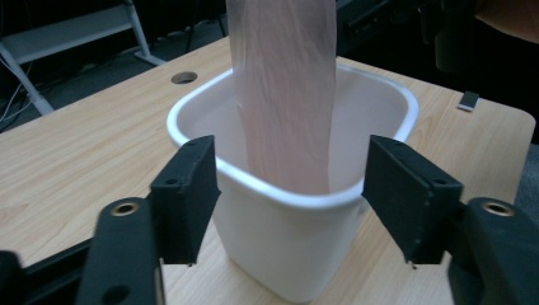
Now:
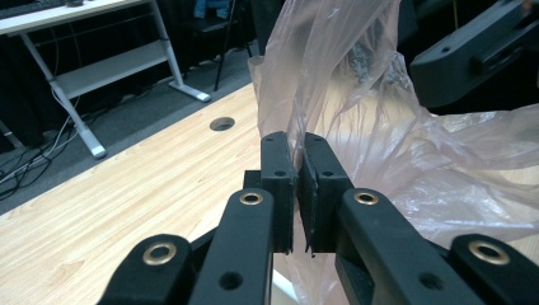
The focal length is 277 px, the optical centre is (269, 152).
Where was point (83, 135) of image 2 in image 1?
[37, 104]
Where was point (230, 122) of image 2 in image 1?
[193, 77]
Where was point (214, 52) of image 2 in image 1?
[183, 23]
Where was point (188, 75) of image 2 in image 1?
[156, 46]
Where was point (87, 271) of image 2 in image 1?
[31, 213]
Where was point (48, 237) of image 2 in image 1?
out of view
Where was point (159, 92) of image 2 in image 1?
[124, 62]
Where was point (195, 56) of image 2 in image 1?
[163, 26]
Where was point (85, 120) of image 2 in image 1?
[40, 89]
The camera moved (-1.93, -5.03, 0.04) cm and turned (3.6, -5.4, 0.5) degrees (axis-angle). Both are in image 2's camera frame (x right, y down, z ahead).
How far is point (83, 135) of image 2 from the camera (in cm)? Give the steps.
Match in image 1: (37, 104)
Lens distortion: small
With the camera's turn undone = (37, 104) rotated by (-3.6, 5.4, -0.5) degrees = (80, 126)
Parallax in y = 126 - 135 = -9 px, too small to triangulate
Depth by eye ~ 168.3 cm
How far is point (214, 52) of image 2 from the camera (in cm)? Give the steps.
Match in image 1: (183, 23)
Lens distortion: small
With the camera's turn undone = (183, 23) rotated by (-3.6, 5.4, -0.5) degrees = (212, 47)
Parallax in y = 47 - 52 = -5 px, too small to triangulate
Depth by eye ~ 243.0 cm
